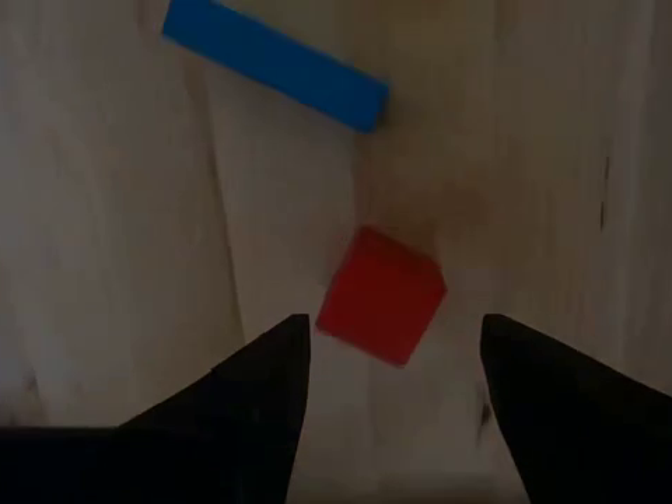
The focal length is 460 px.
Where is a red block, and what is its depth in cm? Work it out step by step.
Location: (387, 291)
Opposite edges: (336, 274), (430, 321)
Size in pixels = √((430 - 336)² + (321 - 274)²) = 105 px
Physical size ≈ 3.2 cm
Distance = focal length × physical size / size in pixels = 460 × 3.2 / 105 = 14.0 cm
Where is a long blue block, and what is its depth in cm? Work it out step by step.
Location: (206, 27)
Opposite edges: (264, 83), (287, 36)
Size in pixels = √((287 - 264)² + (83 - 36)²) = 52 px
Physical size ≈ 1.3 cm
Distance = focal length × physical size / size in pixels = 460 × 1.3 / 52 = 11.5 cm
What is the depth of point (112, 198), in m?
0.162
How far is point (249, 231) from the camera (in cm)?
16.2
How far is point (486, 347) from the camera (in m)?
0.102
